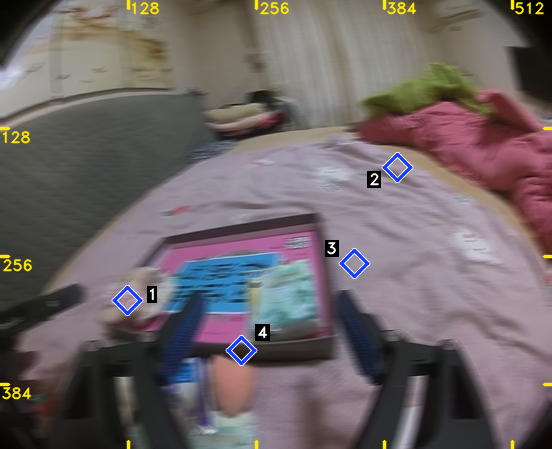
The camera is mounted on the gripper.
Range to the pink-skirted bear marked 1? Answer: 0.206 m
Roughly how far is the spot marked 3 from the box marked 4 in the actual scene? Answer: 0.173 m
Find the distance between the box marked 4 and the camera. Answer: 0.162 m
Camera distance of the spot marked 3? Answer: 0.257 m
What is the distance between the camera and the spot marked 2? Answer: 0.466 m
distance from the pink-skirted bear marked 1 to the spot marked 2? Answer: 0.619 m
